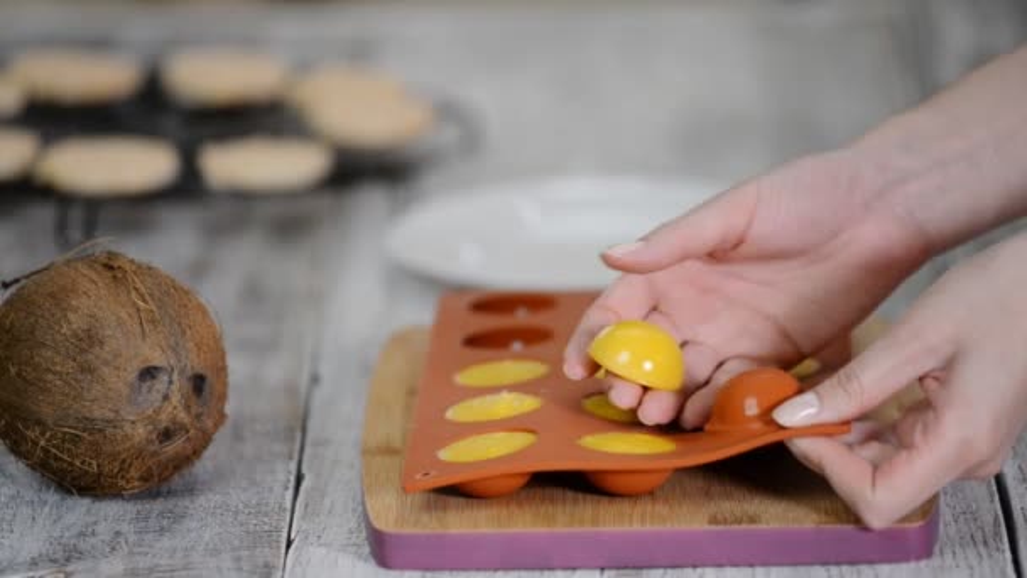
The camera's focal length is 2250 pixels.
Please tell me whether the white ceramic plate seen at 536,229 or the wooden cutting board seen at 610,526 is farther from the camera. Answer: white ceramic plate
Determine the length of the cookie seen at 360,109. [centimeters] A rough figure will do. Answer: 9
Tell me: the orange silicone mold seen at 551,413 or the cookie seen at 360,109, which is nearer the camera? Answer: orange silicone mold
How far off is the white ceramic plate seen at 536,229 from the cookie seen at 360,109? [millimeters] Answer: 149
